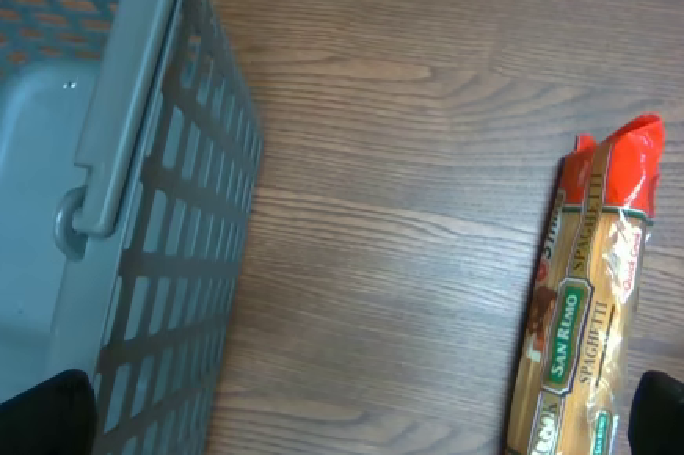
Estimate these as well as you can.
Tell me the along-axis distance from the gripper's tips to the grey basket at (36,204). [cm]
32.6 cm
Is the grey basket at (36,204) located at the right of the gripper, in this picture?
Nope
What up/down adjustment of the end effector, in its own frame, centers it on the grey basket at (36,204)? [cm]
Down: 10.8 cm
